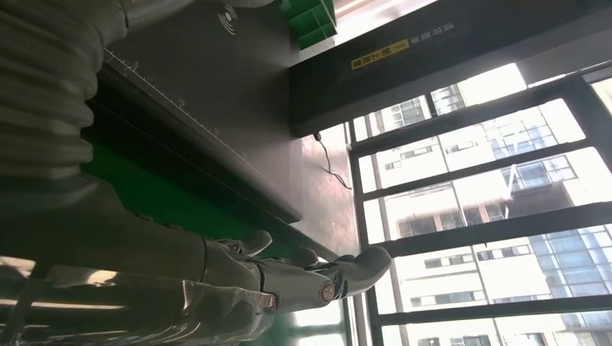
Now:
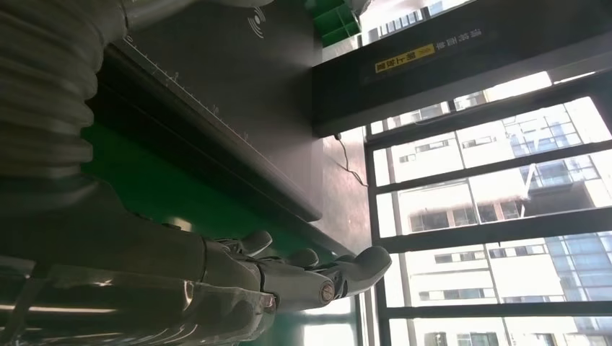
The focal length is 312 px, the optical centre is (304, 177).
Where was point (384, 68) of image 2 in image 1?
[360, 65]
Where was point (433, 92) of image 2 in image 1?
[410, 86]
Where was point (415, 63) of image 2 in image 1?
[391, 58]
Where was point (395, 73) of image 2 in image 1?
[371, 69]
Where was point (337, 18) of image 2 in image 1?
[313, 19]
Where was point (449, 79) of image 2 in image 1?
[425, 72]
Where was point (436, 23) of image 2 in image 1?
[409, 19]
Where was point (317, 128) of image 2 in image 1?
[295, 128]
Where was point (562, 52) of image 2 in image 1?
[533, 41]
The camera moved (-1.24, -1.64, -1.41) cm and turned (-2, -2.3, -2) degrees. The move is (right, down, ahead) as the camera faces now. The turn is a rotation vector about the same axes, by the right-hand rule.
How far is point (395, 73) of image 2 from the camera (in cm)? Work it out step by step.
Match in image 1: (371, 69)
Lens distortion: small
Without the rotation = (371, 69) rotated by (2, 2.3, 2) degrees = (389, 58)
Parallax in y = 58 - 73 = -15 px
Pixels from centre = 58 - 177 = -119 px
Depth = (focal length × move down - pixels from centre × move ahead) / parallax = (312 × (-1.64) - (-119) × (-1.41)) / (-15) = (-511.68 - 167.79) / (-15) = -679.47 / (-15) = 45.3 cm
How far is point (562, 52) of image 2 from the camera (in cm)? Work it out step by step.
Match in image 1: (533, 41)
Lens distortion: small
Without the rotation = (533, 41) rotated by (2, 2.3, 2) degrees = (562, 32)
Parallax in y = 32 - 52 = -20 px
Pixels from centre = 32 - 177 = -145 px
Depth = (focal length × move down - pixels from centre × move ahead) / parallax = (312 × (-1.64) - (-145) × (-1.41)) / (-20) = (-511.68 - 204.45) / (-20) = -716.13 / (-20) = 35.8 cm
